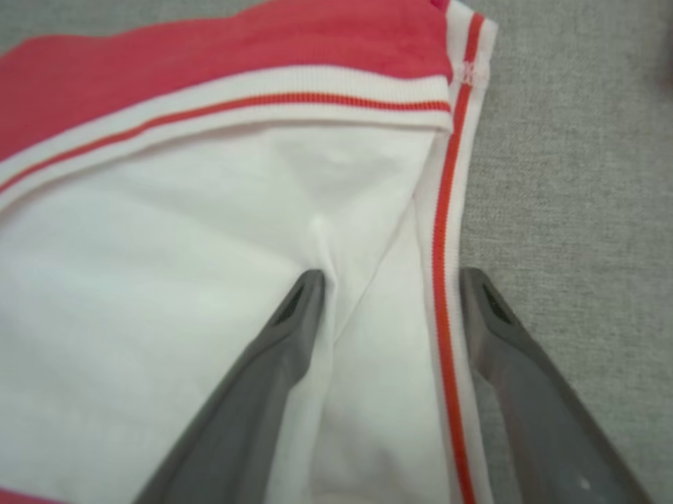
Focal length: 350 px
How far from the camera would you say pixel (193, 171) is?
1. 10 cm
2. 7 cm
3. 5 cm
1
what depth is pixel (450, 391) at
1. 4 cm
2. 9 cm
2
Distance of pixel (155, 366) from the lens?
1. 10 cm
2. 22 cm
1
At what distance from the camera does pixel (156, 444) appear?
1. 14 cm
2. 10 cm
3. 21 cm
2
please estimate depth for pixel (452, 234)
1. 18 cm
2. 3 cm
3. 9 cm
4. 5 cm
3
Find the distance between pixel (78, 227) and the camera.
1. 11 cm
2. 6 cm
1
